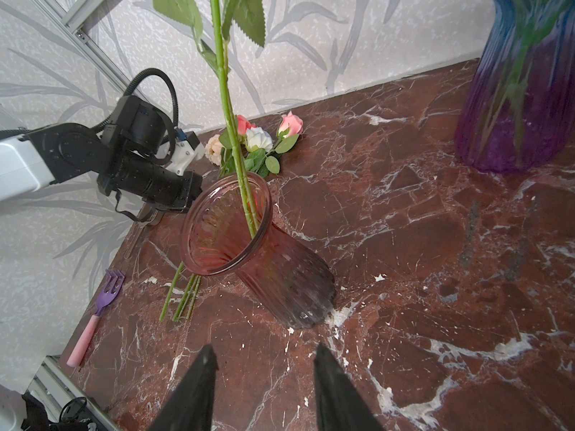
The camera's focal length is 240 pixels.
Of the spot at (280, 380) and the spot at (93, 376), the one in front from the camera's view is the spot at (280, 380).
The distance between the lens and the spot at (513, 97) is 28.8cm.
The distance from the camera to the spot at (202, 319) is 42.8cm.
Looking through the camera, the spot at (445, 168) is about 39.0cm away.
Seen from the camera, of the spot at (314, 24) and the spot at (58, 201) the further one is the spot at (58, 201).
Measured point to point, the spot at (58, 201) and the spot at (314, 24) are 75.3cm apart.
